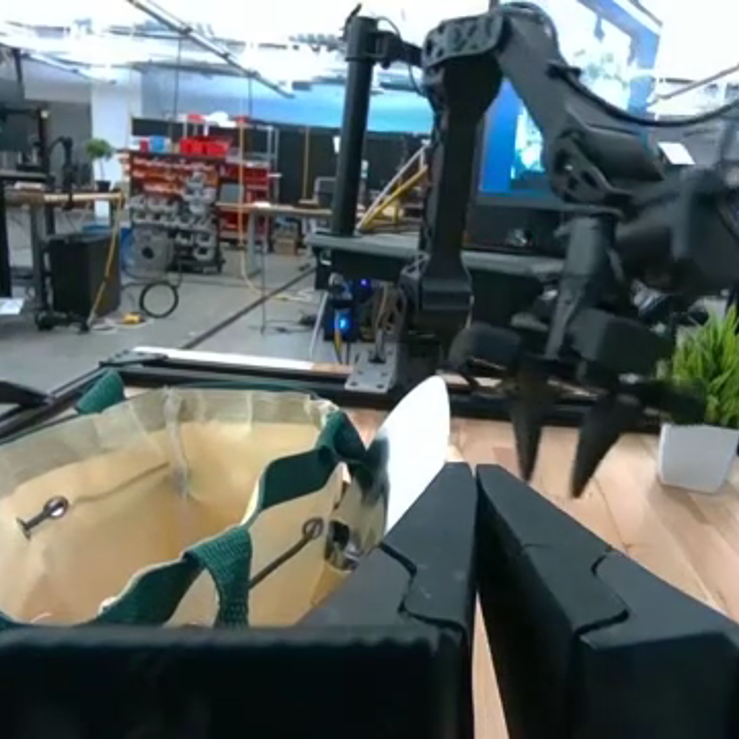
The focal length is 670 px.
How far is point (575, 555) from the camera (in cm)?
7.3
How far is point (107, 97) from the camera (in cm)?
390.0
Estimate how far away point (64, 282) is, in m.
3.387
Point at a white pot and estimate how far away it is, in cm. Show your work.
Location: (698, 448)
Edges: (660, 453), (732, 462)
Apparent size = √((732 − 660)² + (462 − 453)²) = 73 px
True size ≈ 5.1 cm
Distance = focal length × true size / apparent size = 670 × 5.1 / 73 = 46.8 cm
